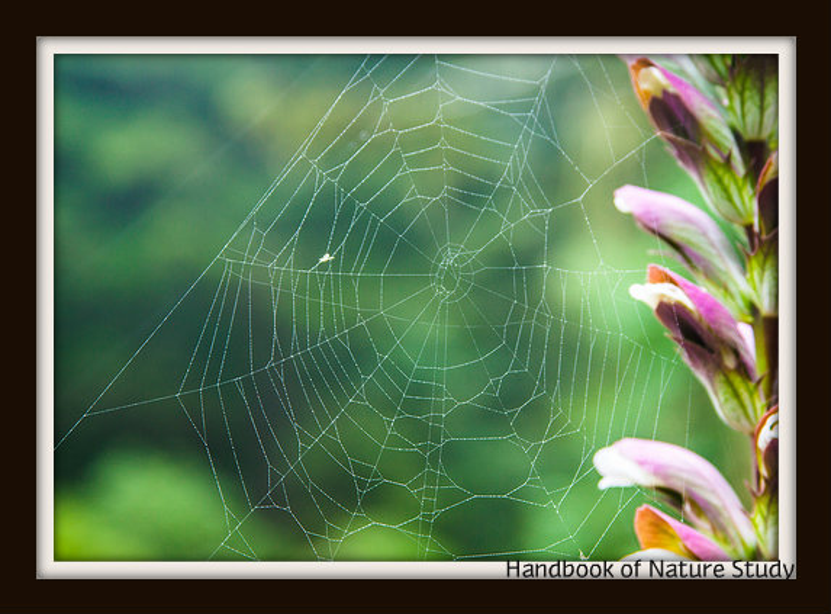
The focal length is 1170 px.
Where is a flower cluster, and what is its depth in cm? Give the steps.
Position in the image: (712, 299)
Edges: (708, 556), (717, 55)
Span in pixels = sqrt((717 - 708)^2 + (556 - 55)^2) = 501 px
Physical span: about 14.5 cm
Depth = focal length * physical span / span in pixels = 1170 * 14.5 / 501 = 33.9 cm
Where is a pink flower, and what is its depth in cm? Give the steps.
Position in the image: (708, 343)
Edges: (653, 264), (757, 421)
Span in pixels = sqrt((757 - 653)^2 + (421 - 264)^2) = 188 px
Physical span: about 5.4 cm
Depth = focal length * physical span / span in pixels = 1170 * 5.4 / 188 = 33.6 cm
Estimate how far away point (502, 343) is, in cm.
34.9
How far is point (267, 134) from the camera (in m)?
0.345
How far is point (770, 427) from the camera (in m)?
0.335
